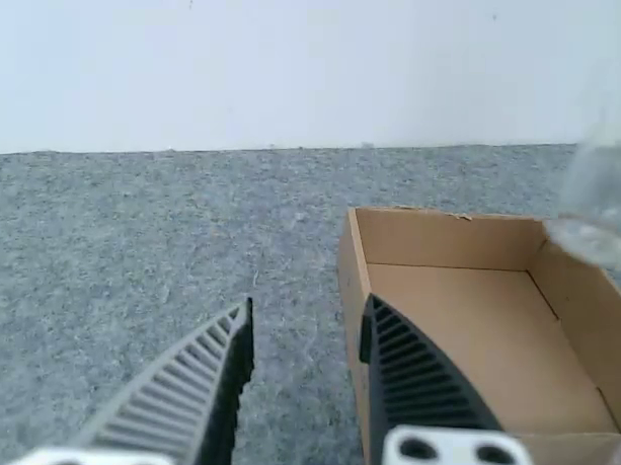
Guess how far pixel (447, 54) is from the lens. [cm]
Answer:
Roughly 51.1 cm
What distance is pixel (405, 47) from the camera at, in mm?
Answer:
Roughly 500 mm
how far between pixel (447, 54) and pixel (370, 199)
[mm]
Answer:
Roughly 192 mm
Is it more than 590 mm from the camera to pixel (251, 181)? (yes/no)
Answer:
No
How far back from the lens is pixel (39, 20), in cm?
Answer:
Roughly 43.4 cm
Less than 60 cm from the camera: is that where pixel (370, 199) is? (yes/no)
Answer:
Yes
